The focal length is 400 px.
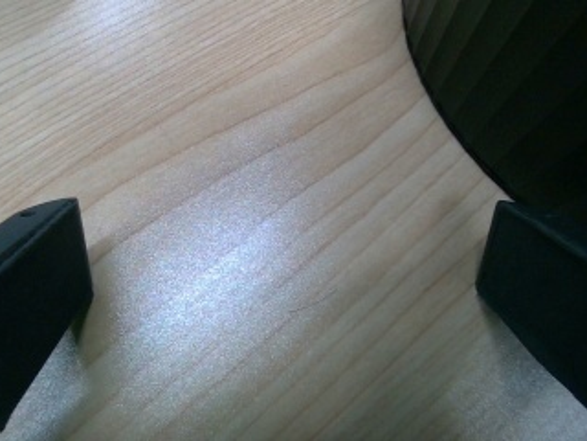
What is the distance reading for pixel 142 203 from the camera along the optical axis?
0.101 meters

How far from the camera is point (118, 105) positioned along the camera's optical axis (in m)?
0.112

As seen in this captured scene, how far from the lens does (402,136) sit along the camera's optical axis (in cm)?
11.7

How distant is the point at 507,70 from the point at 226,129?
0.230 feet

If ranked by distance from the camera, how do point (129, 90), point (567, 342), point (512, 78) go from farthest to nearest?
point (129, 90) → point (512, 78) → point (567, 342)

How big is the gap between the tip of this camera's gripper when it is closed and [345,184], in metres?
0.018

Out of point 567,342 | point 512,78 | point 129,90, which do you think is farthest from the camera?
point 129,90

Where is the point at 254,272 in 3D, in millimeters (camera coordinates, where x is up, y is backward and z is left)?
(-13, -97, 10)

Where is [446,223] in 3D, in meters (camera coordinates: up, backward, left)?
(-0.001, -0.108, -0.040)

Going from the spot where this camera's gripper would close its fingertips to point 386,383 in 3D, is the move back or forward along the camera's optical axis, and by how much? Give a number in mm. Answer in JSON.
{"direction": "back", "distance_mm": 21}

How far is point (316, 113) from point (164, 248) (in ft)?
0.192

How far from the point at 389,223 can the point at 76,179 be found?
0.275 ft

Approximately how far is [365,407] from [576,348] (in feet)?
0.135

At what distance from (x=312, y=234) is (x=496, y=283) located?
4.2 cm

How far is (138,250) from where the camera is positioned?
0.096 m

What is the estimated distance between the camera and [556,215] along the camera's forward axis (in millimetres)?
79

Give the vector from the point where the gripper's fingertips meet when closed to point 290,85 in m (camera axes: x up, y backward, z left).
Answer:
(0.043, -0.009, 0.001)

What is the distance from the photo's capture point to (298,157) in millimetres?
111

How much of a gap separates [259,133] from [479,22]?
5.9cm

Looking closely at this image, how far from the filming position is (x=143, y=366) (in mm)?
86

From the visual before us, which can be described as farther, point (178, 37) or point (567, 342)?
point (178, 37)

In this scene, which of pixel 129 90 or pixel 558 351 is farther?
pixel 129 90

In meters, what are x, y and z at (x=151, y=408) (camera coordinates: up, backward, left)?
(-0.041, -0.083, 0.031)

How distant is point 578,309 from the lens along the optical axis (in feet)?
0.223

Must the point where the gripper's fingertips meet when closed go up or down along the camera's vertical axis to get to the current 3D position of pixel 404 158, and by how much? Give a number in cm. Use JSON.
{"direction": "up", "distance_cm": 1.9}

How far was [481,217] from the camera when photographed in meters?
0.109
